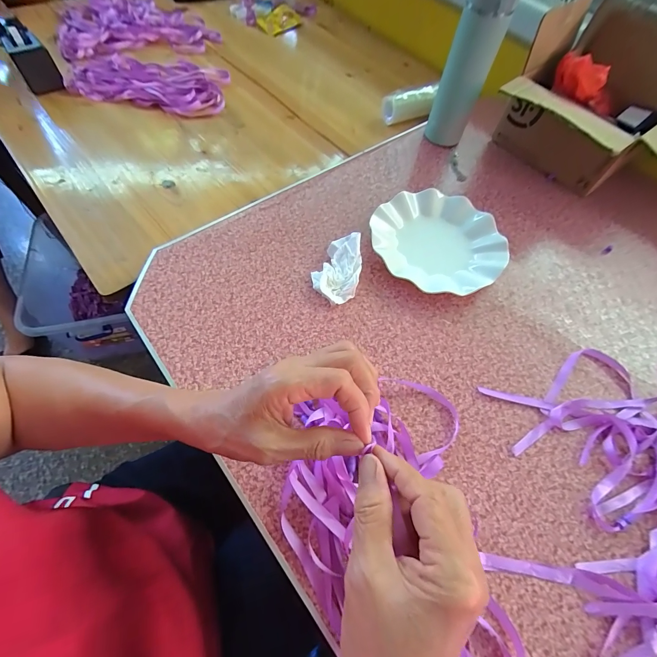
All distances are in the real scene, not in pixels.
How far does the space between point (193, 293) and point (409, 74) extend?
0.708 metres

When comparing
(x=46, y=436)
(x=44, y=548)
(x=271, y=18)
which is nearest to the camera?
(x=44, y=548)

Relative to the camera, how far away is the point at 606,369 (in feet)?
1.327

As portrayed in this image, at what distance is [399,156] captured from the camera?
566mm

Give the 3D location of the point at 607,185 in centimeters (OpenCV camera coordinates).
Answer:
(46.2, -23.7, 55.0)

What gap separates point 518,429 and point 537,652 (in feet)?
0.607

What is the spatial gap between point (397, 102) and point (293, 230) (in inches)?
14.10

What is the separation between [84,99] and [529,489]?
93.9 cm

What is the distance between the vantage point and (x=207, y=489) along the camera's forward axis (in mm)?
451

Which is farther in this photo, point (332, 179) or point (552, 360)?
point (332, 179)

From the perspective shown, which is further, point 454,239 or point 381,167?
point 381,167

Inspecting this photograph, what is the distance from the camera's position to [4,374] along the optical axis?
28.8 centimetres

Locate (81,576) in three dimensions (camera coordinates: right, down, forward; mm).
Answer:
(-177, 178, 238)

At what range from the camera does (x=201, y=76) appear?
2.185ft

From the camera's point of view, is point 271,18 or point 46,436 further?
point 271,18

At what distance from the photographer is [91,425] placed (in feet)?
0.937

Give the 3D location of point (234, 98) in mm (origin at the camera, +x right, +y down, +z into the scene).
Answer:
(-189, -464, 668)

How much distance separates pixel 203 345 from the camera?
38.8 centimetres

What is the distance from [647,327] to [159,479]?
69.1cm

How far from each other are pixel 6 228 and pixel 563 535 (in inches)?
75.73

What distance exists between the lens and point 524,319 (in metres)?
0.433

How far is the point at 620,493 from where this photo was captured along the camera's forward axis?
1.112 ft

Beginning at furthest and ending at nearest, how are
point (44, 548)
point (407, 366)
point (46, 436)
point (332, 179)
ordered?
1. point (332, 179)
2. point (407, 366)
3. point (46, 436)
4. point (44, 548)
